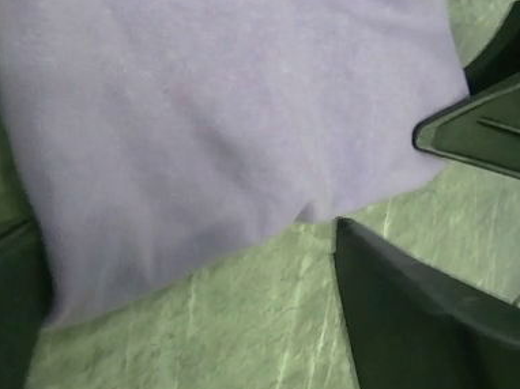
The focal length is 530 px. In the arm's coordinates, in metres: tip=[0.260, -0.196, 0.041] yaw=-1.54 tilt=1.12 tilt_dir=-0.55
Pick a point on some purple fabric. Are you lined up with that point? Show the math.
Purple fabric: pixel (207, 12)
Going straight down, the gripper lands at: (150, 219)
Error right in the image ≈ 0.024 m
Error up in the image ≈ 0.067 m
Image right, in the arm's axes = (cos(yaw), sin(yaw)) = (cos(-1.54), sin(-1.54)) = (0.031, -1.000)
Image up, in the arm's axes = (-sin(yaw), cos(yaw)) = (1.000, 0.031)
Move = error right × image right + error up × image up = 0.024 × (0.031, -1.000) + 0.067 × (1.000, 0.031) = (0.068, -0.022) m
Goal = tip + move = (0.260, -0.196) + (0.068, -0.022) = (0.328, -0.218) m
Distance to move = √(0.068² + (-0.022)²) = 0.071 m
Lined up (within 0.02 m)? 0.071 ≥ 0.02, so no
